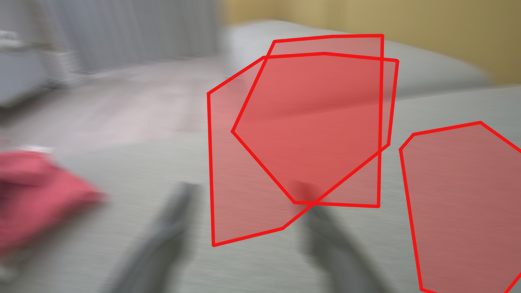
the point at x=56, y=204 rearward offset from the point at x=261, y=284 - 1.8 inches.
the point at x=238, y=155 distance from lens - 11.2 inches.
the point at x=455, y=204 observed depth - 7.3 inches.
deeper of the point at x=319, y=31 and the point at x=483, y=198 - The point at x=319, y=31.
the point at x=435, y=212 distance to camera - 7.1 inches.
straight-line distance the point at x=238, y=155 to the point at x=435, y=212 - 7.4 inches.
